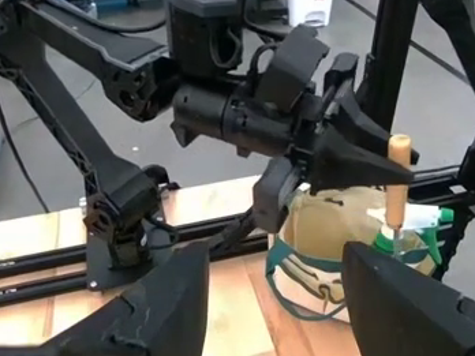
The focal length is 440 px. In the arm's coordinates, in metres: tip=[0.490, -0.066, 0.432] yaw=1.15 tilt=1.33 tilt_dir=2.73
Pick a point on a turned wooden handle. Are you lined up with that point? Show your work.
Turned wooden handle: pixel (400, 141)
Going straight down, the gripper lands: below the image
Offset right in the image ≈ 0.112 m
Offset up in the image ≈ 0.223 m
Image right, in the arm's axes = (cos(yaw), sin(yaw)) = (cos(1.15), sin(1.15)) = (0.408, 0.913)
Image up, in the arm's axes = (-sin(yaw), cos(yaw)) = (-0.913, 0.408)
Move = offset right × image right + offset up × image up = 0.112 × (0.408, 0.913) + 0.223 × (-0.913, 0.408) = (-0.158, 0.193) m
New position = tip + move = (0.490, -0.066) + (-0.158, 0.193) = (0.332, 0.127) m
Length of the move = √((-0.158)² + 0.193²) = 0.249 m
Lined up (within 0.02 m)? 0.249 ≥ 0.02, so no
